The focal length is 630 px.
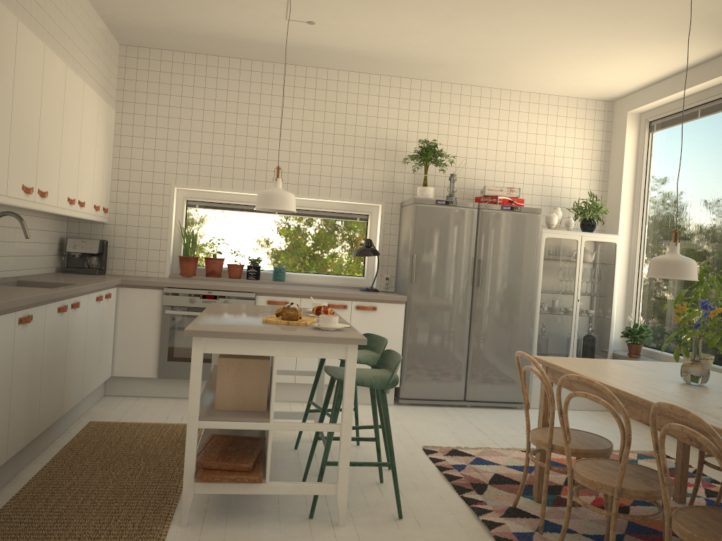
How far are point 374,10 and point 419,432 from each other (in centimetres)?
296

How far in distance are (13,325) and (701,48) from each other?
4.73 meters

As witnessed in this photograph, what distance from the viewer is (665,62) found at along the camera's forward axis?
4838mm

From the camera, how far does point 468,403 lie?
17.6 ft

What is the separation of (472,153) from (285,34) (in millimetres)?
2049

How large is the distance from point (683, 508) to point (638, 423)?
331cm

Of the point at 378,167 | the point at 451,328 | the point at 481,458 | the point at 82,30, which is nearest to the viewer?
the point at 481,458

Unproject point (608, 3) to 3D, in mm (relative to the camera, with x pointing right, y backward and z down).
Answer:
(1530, -3872, -1624)

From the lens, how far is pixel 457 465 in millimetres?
3789

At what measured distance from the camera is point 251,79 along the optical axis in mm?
5511

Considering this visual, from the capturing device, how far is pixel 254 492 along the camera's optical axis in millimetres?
2770

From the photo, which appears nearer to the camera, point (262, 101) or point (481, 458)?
point (481, 458)

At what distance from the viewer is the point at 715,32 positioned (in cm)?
420

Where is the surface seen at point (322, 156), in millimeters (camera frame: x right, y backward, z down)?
(-346, -5622, -989)

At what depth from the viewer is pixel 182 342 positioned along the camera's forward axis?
4905 mm

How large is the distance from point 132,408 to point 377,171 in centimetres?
287

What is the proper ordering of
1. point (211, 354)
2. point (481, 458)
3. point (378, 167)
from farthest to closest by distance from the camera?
point (378, 167) → point (211, 354) → point (481, 458)

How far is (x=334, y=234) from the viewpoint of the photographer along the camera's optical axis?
584 centimetres

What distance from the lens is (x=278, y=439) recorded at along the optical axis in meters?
4.08

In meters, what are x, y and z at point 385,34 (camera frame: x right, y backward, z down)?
(0.18, -4.66, -1.73)

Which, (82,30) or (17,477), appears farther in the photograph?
(82,30)

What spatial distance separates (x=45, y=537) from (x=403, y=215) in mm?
3809

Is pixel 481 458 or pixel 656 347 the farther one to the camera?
pixel 656 347
